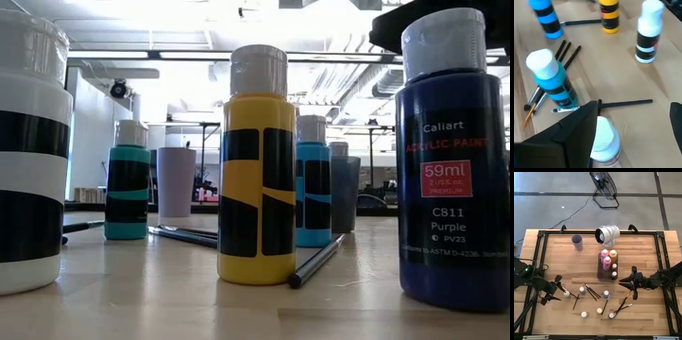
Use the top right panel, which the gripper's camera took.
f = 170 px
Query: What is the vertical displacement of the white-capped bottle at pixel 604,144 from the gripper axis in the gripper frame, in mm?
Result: Viewed through the wrist-mounted camera, the white-capped bottle at pixel 604,144 is displaced vertically from the gripper's boresight by 29 mm down.
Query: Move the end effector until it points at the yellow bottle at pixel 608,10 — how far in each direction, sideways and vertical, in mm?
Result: In the plane normal to the approach direction, the tool must move to align with the yellow bottle at pixel 608,10 by 29 mm left and 73 mm up.
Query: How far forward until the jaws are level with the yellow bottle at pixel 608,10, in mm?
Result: The fingertips would come level with the yellow bottle at pixel 608,10 after a forward move of 206 mm.
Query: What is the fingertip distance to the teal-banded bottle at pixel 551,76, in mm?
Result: The gap from the gripper tips to the teal-banded bottle at pixel 551,76 is around 113 mm.
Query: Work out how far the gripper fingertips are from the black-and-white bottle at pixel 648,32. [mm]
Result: The black-and-white bottle at pixel 648,32 is located 149 mm from the end effector's fingertips.
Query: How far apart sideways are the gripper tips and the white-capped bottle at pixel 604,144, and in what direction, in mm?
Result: The lateral move that lines the hand up with the white-capped bottle at pixel 604,144 is 21 mm left.
